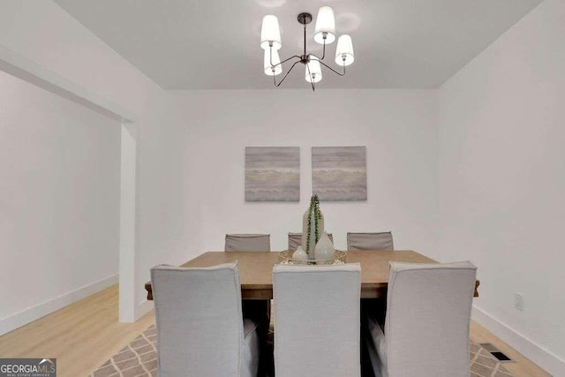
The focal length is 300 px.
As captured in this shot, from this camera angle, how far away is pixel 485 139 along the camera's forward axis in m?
2.83

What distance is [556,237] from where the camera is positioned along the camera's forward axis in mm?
2053

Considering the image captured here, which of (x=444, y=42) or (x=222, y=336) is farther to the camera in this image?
(x=444, y=42)

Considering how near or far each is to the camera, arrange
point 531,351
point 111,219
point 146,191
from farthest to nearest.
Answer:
point 111,219
point 146,191
point 531,351

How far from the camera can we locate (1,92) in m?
2.85

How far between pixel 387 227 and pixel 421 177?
773 mm

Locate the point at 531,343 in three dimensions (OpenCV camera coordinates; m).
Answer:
(1.86, 1.16, 2.23)

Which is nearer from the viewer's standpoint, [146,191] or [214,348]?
[214,348]

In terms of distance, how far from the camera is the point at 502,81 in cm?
258

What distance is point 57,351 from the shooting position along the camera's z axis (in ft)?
7.72

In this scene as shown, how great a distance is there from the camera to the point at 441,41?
2.64 meters

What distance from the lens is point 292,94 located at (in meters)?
3.78

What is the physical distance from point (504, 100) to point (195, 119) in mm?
3279

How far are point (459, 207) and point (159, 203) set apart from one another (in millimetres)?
3437

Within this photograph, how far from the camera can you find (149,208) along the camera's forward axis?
3385mm

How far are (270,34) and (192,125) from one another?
225 centimetres

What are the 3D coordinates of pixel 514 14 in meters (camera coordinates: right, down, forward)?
(1.76, -1.32, 2.27)

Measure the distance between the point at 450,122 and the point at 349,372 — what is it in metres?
3.09

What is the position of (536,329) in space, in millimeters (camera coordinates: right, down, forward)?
(1879, 1046, 2205)

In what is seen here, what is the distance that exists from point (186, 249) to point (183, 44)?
2.35 m

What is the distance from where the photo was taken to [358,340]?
4.74 ft

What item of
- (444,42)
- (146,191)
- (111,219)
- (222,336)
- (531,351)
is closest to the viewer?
(222,336)

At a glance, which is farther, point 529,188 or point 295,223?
point 295,223
